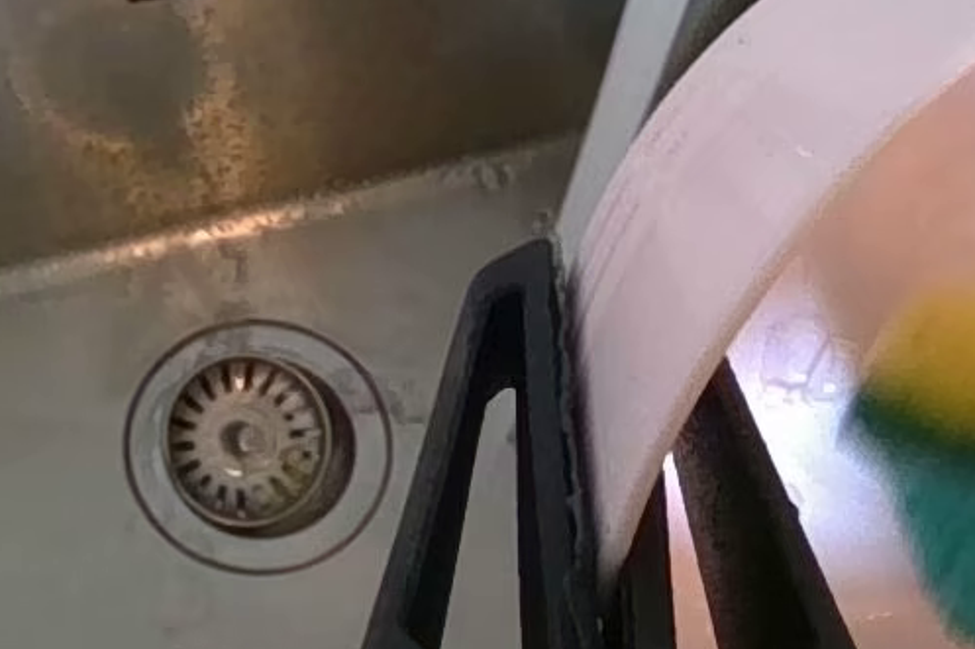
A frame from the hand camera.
Question: I need the width of the round drain at (257,444). Spell it out.
Answer: One hundred nineteen millimetres

